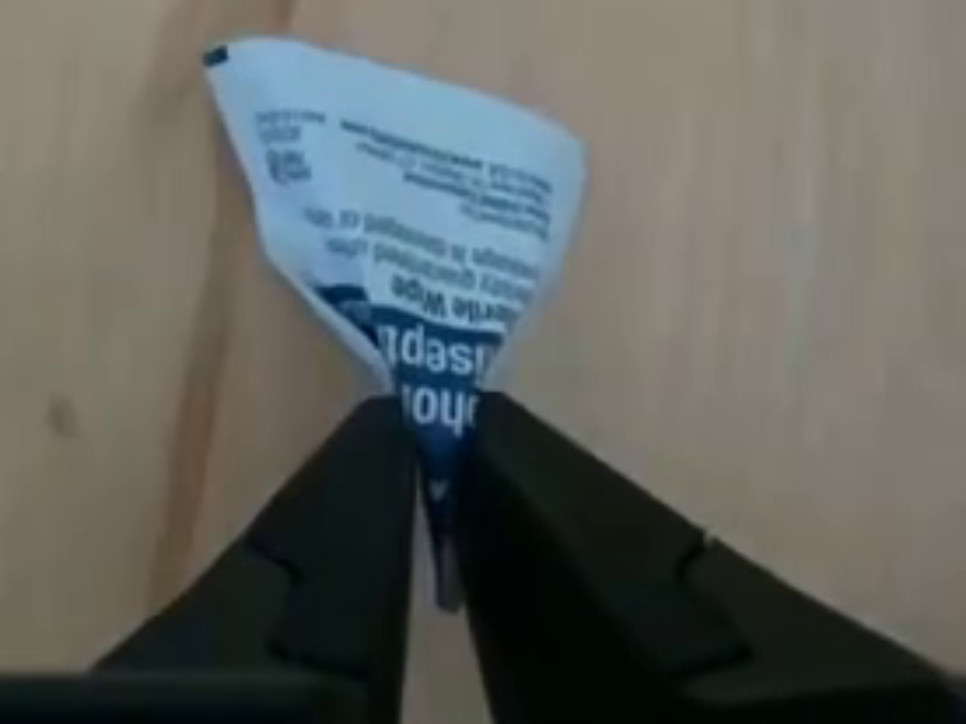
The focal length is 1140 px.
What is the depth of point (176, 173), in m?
0.123
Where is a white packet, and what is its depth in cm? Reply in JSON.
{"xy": [397, 211], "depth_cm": 11.4}
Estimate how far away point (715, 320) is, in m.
0.122
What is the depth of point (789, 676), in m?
0.057
